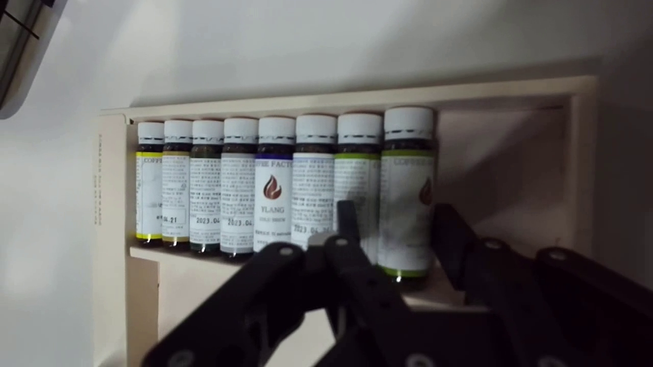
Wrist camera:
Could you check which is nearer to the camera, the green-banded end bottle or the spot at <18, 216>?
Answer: The green-banded end bottle.
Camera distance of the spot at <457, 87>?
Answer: ~0.154 meters.
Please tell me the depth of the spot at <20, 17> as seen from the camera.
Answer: ~0.340 meters.
